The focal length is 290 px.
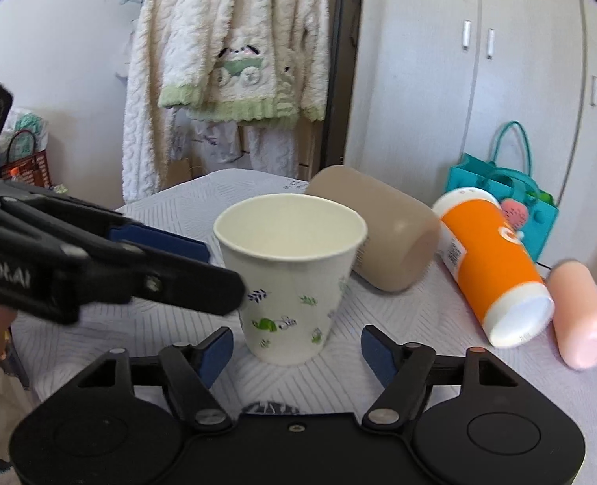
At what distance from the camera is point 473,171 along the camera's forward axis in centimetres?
63.8

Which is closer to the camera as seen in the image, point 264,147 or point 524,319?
point 524,319

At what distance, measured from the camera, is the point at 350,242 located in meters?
0.136

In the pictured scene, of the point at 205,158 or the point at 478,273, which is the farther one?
the point at 205,158

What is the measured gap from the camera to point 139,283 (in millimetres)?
80

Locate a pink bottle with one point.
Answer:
(578, 310)

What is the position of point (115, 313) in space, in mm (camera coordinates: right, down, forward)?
(-127, 47, 170)

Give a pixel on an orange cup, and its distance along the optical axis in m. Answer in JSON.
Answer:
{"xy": [489, 259], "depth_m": 0.187}

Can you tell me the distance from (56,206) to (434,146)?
2.861ft

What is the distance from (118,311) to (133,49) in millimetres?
852

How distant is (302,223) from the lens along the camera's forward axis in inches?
6.09

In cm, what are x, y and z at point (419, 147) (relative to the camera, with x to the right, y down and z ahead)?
(35.6, -28.6, 78.1)

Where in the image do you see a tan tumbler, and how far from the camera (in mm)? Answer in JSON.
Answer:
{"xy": [379, 231], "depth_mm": 197}

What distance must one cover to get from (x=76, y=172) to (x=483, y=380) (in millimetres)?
1471

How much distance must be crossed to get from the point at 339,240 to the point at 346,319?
7.4 centimetres

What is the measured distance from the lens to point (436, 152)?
29.97 inches

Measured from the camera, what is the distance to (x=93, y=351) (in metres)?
0.138

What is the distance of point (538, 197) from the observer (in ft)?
1.603

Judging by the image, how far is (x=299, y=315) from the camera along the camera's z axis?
0.434 ft

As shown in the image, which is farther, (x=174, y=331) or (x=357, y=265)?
(x=357, y=265)
